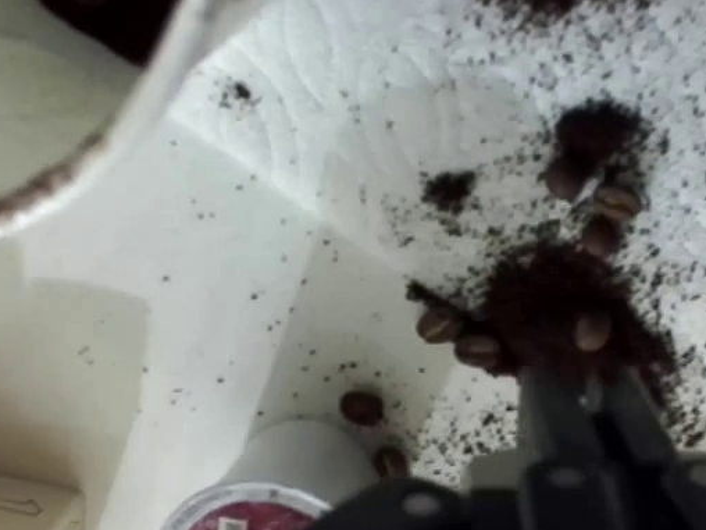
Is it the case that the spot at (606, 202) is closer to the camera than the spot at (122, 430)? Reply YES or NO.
YES
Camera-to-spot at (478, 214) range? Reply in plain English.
Maybe 225 mm.
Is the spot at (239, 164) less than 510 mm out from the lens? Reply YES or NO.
YES
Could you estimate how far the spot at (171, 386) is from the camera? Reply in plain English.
About 249 mm from the camera.
